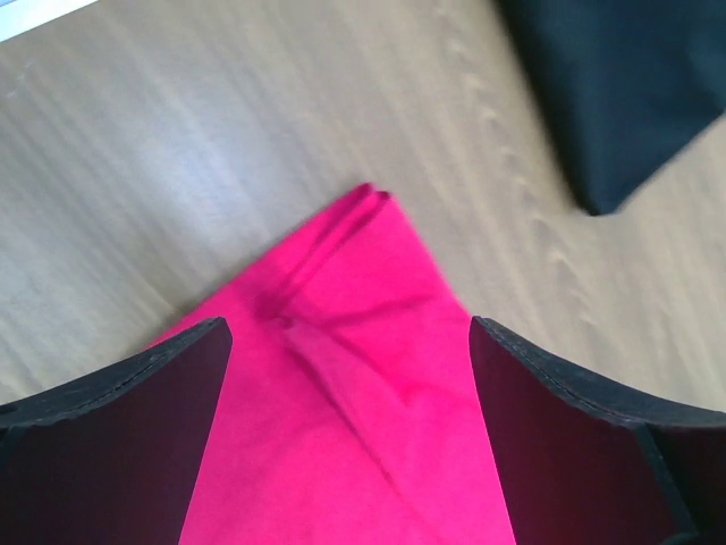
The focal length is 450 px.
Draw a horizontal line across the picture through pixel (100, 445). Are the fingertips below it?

no

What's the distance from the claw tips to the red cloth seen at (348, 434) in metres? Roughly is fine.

around 0.14 m

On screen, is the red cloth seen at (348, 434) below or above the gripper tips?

below

